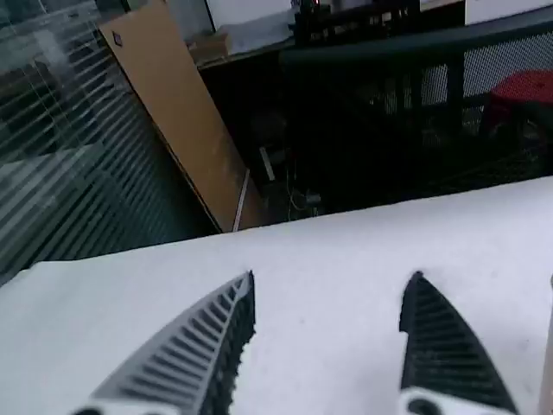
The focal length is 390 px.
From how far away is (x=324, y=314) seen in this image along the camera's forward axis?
1.282 ft

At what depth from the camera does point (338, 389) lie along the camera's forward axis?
12.94 inches

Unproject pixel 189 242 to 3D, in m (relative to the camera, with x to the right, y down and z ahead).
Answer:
(-0.122, 0.048, 0.544)

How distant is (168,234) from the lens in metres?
1.099

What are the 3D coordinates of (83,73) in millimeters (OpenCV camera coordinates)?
(-447, -312, 903)

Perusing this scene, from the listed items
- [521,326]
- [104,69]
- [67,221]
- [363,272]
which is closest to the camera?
[521,326]

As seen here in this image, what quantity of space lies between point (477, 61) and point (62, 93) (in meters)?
0.784

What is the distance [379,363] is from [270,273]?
0.534 ft

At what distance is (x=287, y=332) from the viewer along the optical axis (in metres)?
0.385

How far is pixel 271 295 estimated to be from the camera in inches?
16.84

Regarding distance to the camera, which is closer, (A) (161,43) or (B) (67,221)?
(B) (67,221)

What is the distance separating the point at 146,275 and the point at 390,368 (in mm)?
325

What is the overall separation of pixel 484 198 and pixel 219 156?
1.062m

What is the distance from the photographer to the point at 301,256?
464 mm

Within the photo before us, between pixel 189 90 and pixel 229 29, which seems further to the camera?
pixel 229 29

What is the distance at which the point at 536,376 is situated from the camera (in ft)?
0.971

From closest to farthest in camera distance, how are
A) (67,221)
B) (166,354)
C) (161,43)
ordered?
1. (166,354)
2. (67,221)
3. (161,43)

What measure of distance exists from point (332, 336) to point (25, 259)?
1.784 feet

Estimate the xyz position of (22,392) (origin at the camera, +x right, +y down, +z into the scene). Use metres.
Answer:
(-0.269, 0.194, 0.411)

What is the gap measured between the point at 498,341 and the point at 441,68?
1.161 feet

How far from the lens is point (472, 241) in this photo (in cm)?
41.7

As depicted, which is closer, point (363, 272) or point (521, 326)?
point (521, 326)

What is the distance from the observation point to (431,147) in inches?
25.19
